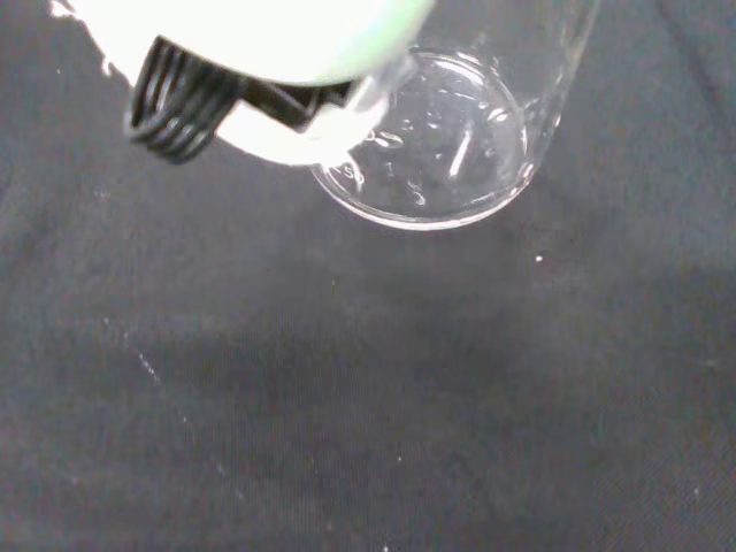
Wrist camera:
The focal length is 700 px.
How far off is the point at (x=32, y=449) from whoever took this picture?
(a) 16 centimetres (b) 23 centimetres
a
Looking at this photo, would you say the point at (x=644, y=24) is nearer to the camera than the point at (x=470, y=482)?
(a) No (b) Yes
a
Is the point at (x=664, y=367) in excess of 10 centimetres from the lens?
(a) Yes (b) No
a
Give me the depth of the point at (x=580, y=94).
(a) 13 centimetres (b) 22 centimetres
b
